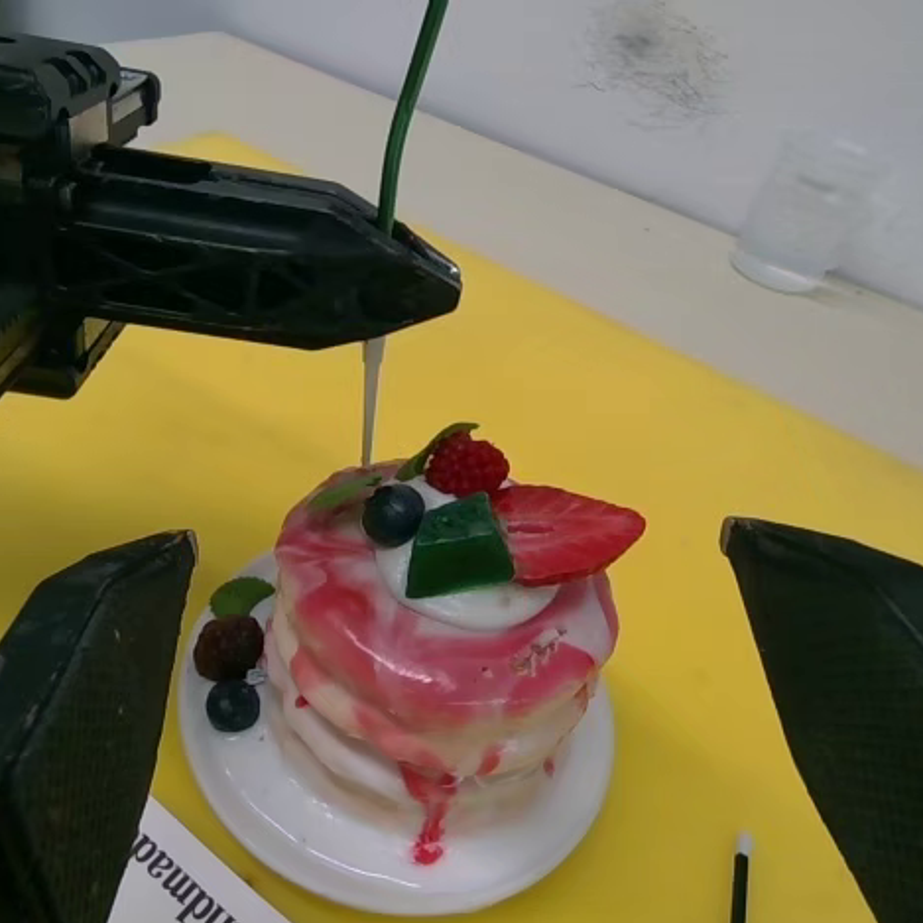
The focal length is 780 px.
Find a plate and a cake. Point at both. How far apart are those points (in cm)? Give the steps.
Plate: pixel (343, 857), depth ≈ 18.3 cm
Cake: pixel (439, 648), depth ≈ 16.2 cm
Offset in the image plane ≈ 5.9 cm
Depth offset = 18.3 - 16.2 = 2.1 cm
Total distance = √(offset in the image plane² + depth offset²) = √(5.9² + 2.1²) = 6.3 cm
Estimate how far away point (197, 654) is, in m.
0.21
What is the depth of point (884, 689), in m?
0.07
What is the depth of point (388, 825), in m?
0.18
